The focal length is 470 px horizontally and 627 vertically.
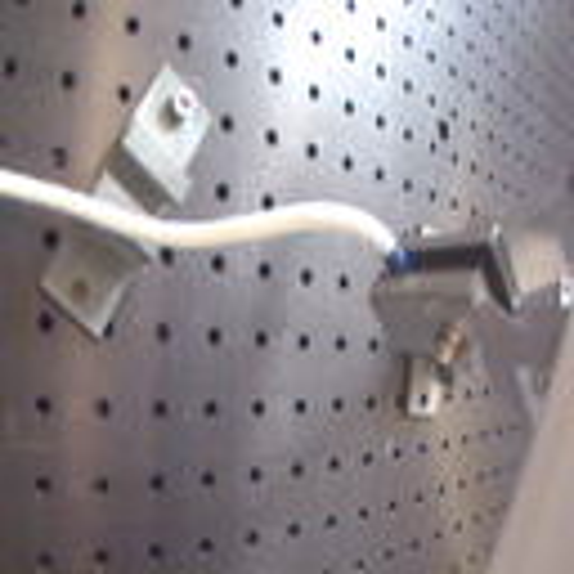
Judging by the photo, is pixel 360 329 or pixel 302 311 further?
pixel 360 329

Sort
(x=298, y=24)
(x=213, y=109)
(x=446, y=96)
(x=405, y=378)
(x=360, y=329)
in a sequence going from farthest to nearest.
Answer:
(x=446, y=96) → (x=405, y=378) → (x=360, y=329) → (x=298, y=24) → (x=213, y=109)

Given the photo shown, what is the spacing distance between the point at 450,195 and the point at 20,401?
27.1 centimetres

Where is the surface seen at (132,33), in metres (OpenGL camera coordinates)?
(-0.070, 0.086, -0.189)

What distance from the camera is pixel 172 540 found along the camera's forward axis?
0.630 feet

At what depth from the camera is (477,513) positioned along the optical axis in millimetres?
331

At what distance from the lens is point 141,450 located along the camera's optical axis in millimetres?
185

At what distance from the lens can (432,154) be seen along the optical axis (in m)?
0.296

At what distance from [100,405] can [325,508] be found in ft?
0.404

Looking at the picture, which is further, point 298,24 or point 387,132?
point 387,132

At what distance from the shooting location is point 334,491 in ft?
0.805

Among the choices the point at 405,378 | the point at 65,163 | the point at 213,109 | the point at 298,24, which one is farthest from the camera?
the point at 405,378

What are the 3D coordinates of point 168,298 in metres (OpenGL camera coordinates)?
(-0.052, -0.002, -0.193)

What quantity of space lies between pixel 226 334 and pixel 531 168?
0.321m

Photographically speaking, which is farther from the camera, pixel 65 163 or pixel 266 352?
pixel 266 352

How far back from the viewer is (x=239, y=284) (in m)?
0.213

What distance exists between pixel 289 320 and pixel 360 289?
0.049 m

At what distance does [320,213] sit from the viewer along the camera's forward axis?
0.135 meters

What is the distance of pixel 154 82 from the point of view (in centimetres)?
18.5

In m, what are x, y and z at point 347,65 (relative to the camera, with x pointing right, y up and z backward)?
(0.032, 0.095, -0.252)

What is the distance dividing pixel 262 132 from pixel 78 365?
0.381 ft

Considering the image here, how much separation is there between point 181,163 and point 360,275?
0.364 feet

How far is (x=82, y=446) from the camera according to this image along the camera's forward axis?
17.1 centimetres
